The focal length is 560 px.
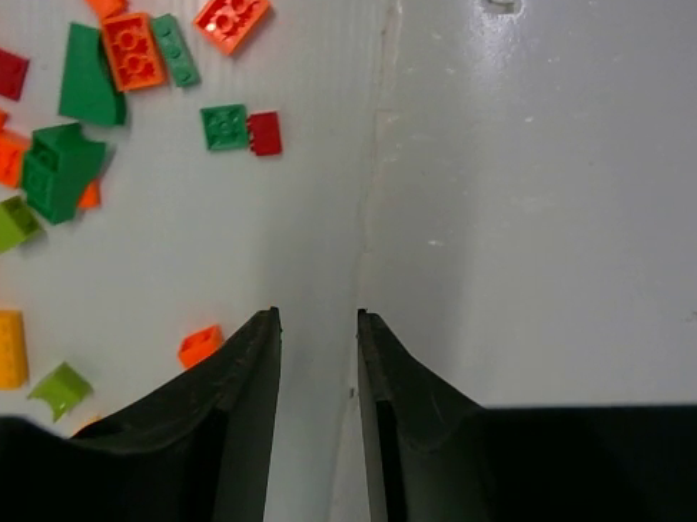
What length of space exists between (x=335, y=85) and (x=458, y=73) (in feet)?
0.152

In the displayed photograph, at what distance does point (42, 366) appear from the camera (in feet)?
0.767

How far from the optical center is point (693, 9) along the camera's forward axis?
0.208m

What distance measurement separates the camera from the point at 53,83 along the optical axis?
20.1 cm

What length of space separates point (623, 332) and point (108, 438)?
23.4 cm

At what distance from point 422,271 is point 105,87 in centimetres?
13.7

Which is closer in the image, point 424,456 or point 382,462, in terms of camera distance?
point 424,456

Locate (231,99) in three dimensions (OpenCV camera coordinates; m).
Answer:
(-0.044, -0.061, 0.209)

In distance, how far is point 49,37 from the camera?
19.7 cm

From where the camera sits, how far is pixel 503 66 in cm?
20.9

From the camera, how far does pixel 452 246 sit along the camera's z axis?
0.228 m

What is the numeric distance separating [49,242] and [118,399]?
74mm

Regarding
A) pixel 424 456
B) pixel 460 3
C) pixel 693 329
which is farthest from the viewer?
pixel 693 329

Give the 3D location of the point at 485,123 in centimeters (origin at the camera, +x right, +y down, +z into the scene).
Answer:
(5.3, -5.3, 21.4)

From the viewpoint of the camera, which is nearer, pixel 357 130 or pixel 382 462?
pixel 382 462

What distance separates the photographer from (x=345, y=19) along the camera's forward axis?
20.4cm

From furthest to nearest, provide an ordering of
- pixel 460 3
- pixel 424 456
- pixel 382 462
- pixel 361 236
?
pixel 361 236, pixel 460 3, pixel 382 462, pixel 424 456

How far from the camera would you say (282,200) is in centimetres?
22.2

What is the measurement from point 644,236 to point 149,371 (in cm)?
21.6

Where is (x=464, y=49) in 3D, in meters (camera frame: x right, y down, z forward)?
(0.043, -0.078, 0.206)

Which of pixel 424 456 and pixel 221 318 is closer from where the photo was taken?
pixel 424 456

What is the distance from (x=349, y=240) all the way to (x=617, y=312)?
12.1 centimetres

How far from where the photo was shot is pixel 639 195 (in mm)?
228
